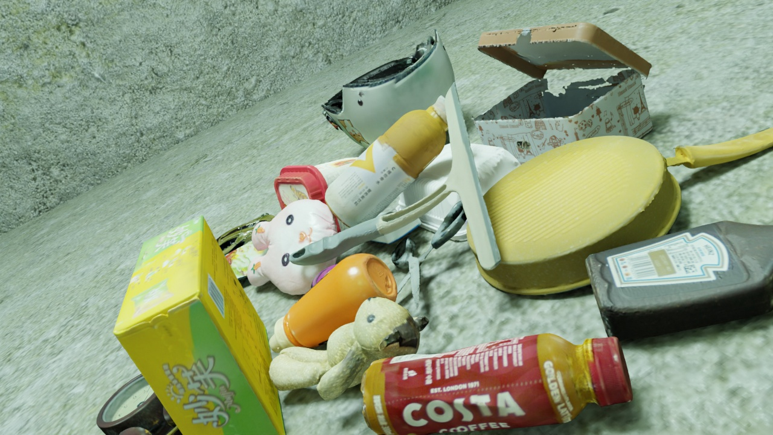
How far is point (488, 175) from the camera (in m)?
0.666
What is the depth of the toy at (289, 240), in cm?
70.2
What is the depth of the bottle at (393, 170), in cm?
66.9
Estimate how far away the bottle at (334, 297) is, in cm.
54.2
